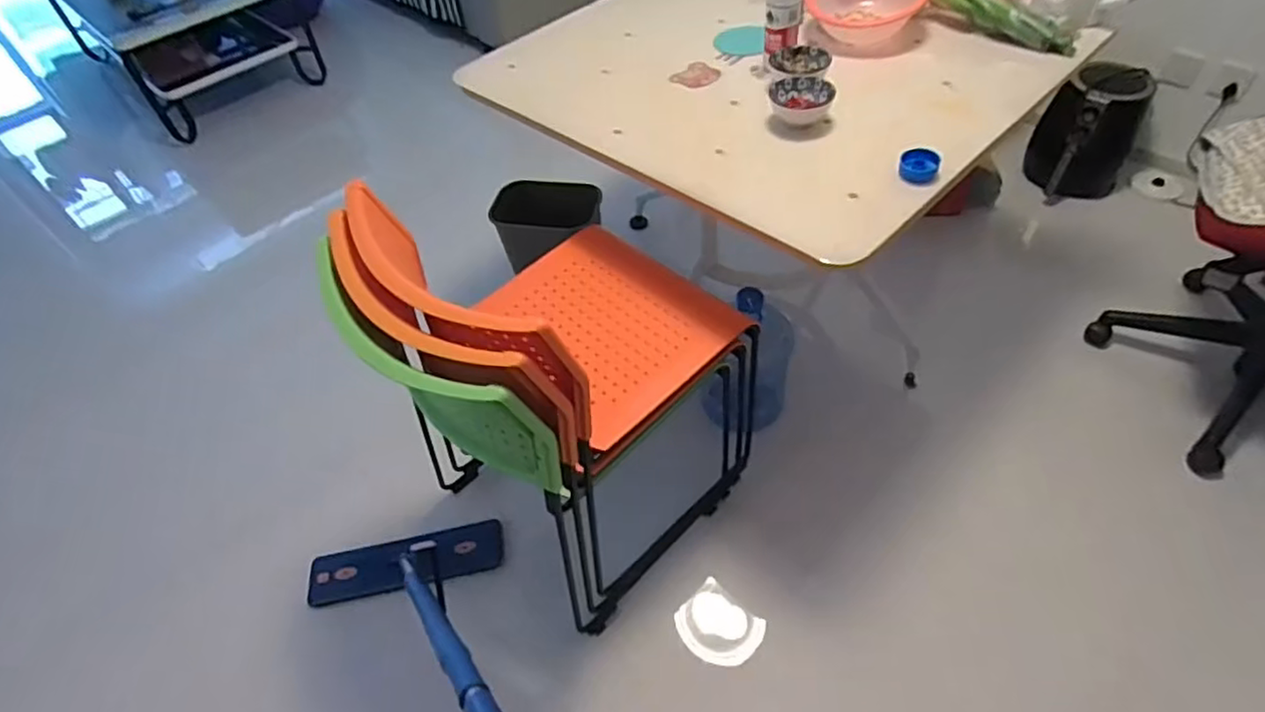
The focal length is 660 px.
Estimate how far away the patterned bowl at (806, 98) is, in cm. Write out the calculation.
Endpoints: (767, 93), (836, 93)
True size ~ 12.0 cm
Size in the image = 836 - 767 = 69 px
Depth = focal length * true size / size in the image = 660 * 12.0 / 69 = 114.8 cm
